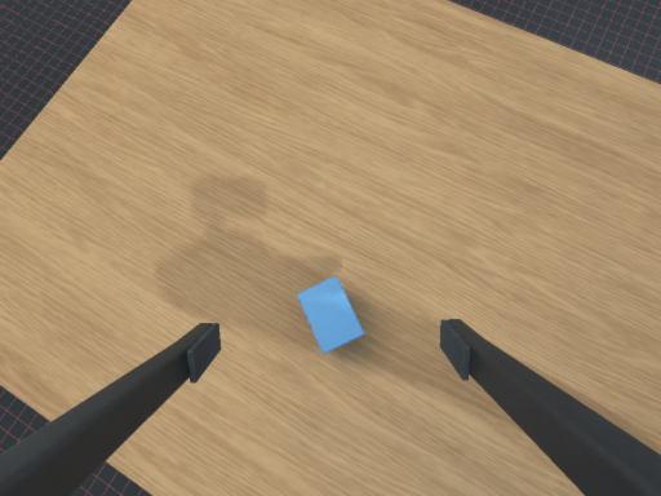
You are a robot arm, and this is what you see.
[request] How do the block at (329, 314) and pixel (422, 288) compare, which is closer to the camera?
[reply] block at (329, 314)
[request] Tell me how far into the scene pixel (515, 455) sits, measured from the camera. Use inches.
[reply] 10.5
[request] So how far away from us is pixel (173, 318) in this picture? Use inches.
[reply] 11.8
[request] Depth of pixel (527, 163) from the viewer? Use inches.
[reply] 12.6
[request] How do pixel (358, 31) and pixel (56, 54) compare, which is closer to the camera?
[reply] pixel (358, 31)
[request] Camera distance of pixel (457, 377)? Use inches.
[reply] 11.0
[request] How far is pixel (527, 163) to the block at (329, 314)? Use inches.
[reply] 9.9
